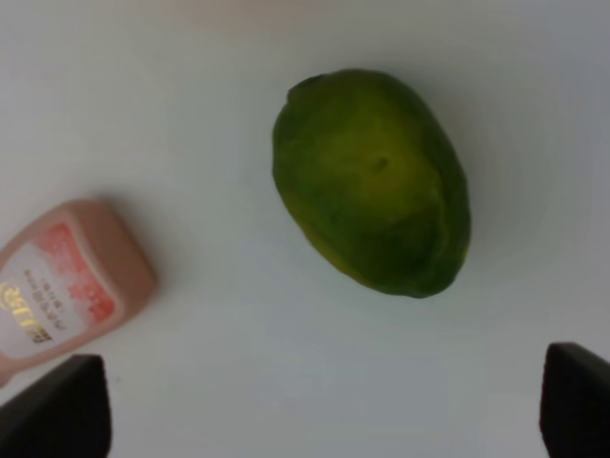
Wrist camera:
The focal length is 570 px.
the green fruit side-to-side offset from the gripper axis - 2 centimeters right
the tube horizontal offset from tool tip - 10 centimeters left
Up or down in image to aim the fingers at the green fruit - Up
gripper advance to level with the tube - 11 centimeters
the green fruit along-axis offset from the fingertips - 8 centimeters
